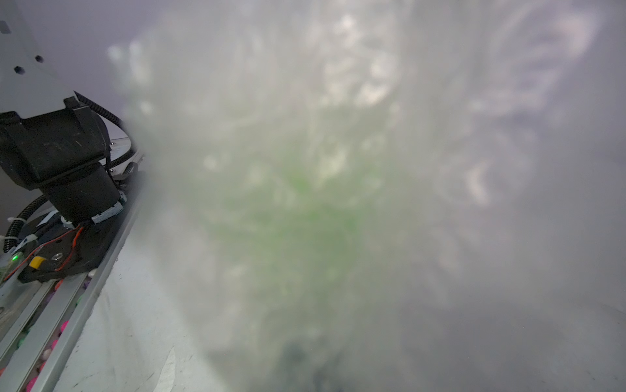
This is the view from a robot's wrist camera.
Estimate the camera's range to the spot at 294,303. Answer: 17 centimetres
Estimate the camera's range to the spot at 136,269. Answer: 23 centimetres
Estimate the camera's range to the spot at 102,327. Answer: 19 centimetres
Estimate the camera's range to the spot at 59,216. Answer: 31 centimetres
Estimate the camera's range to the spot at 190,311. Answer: 20 centimetres
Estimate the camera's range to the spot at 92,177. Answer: 26 centimetres
